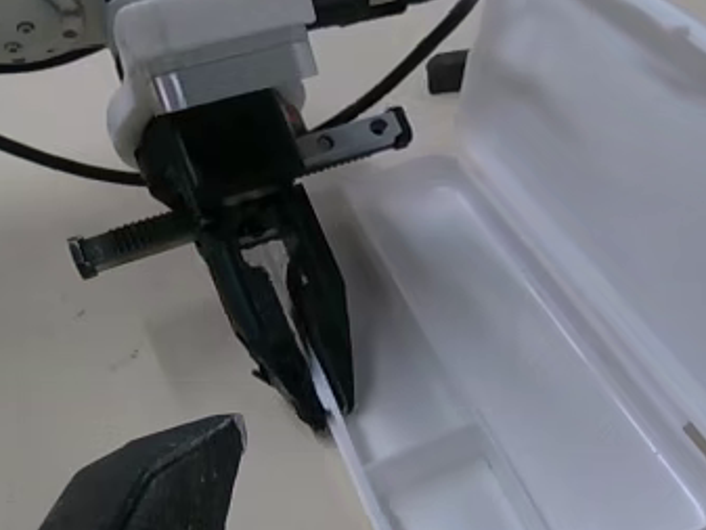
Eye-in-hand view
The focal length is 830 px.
Q1. Looking at this photo, what's the depth of the surface at [549, 311]? I need it in centimeters. Leave out the unit.
A1. 27.7

Q2. Can you tell if the surface at [489, 254] is closer to the camera than the surface at [283, 367]? (Y/N)
A2. N

Q3. the depth at the surface at [334, 403]? I need it in centimeters. Leave out the unit.
A3. 25.8

Q4. How far is the surface at [484, 57] from the surface at [340, 472]? I need it in centimeters. Leave out the unit.
A4. 16.6

Q5. Tell me the distance between the surface at [539, 300] and the surface at [489, 254]. I need it in centimeters. Leave out the unit.
A5. 3.1

Q6. I need to know if the surface at [484, 57] is closer than 70 centimeters to the camera. (Y/N)
A6. Y

